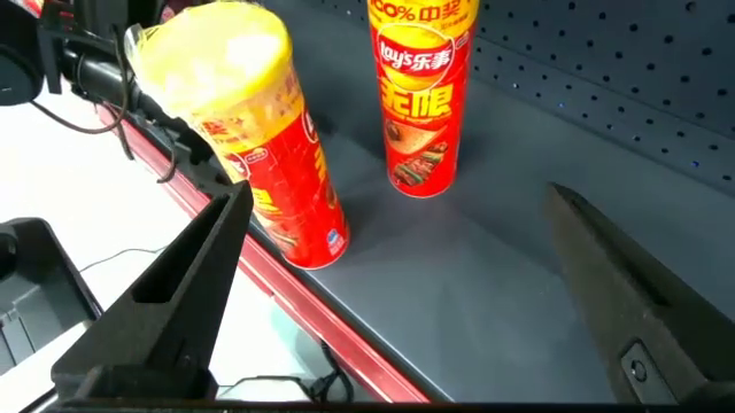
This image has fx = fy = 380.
<question>Estimate the true distance between the point at (286, 78) and the point at (668, 201). Round it.</question>
<answer>The straight-line distance between the point at (286, 78) and the point at (668, 201) is 0.34 meters.</answer>
<question>In this photo, does the point at (315, 52) lie less than 0.2 meters from the point the shot was taken from?</question>
<answer>No.</answer>
<question>Now find how far the point at (315, 52) is from the point at (601, 290). Round it.</question>
<answer>In the real scene, the point at (601, 290) and the point at (315, 52) are separated by 0.46 meters, point to point.</answer>
<question>What's the distance from my viewpoint to the point at (397, 101)? Round it.</question>
<answer>The distance from the camera to the point at (397, 101) is 0.24 meters.</answer>
<question>For the point at (601, 290) and the point at (501, 73), which is farther from the camera?</question>
<answer>Given the point at (601, 290) and the point at (501, 73), the farther one from the lens is the point at (501, 73).</answer>
